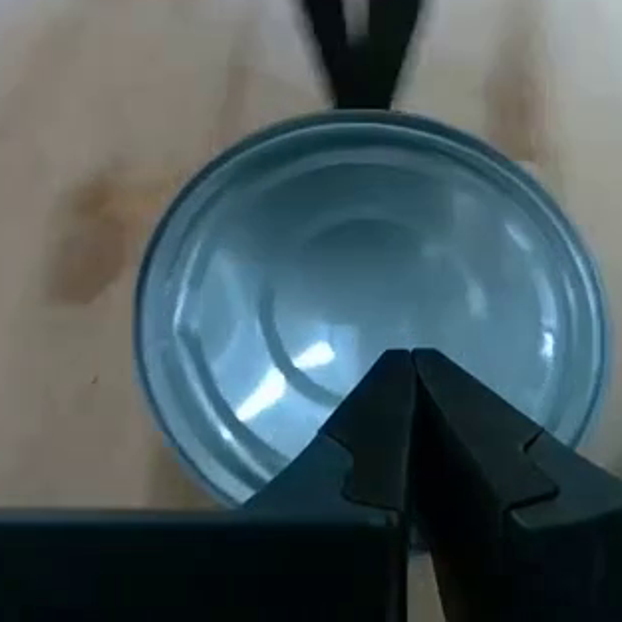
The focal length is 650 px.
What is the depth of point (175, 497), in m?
0.129
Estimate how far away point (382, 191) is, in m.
0.128
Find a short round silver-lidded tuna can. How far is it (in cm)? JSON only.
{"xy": [360, 237], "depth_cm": 12.7}
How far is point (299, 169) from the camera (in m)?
0.126
